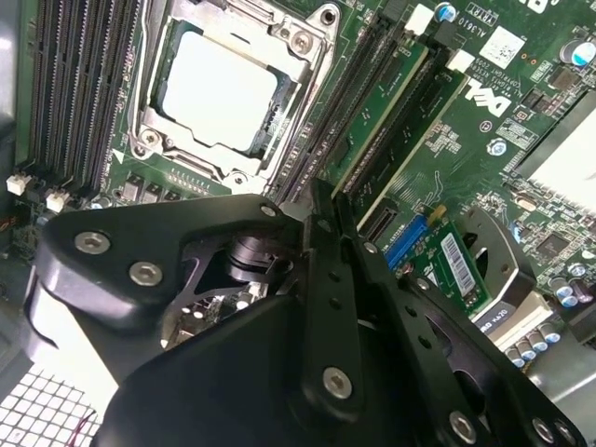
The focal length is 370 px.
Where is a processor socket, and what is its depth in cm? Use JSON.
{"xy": [240, 69], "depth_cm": 15.3}
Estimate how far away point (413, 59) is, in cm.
14.4
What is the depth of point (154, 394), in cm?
5.7
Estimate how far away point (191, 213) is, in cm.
9.8
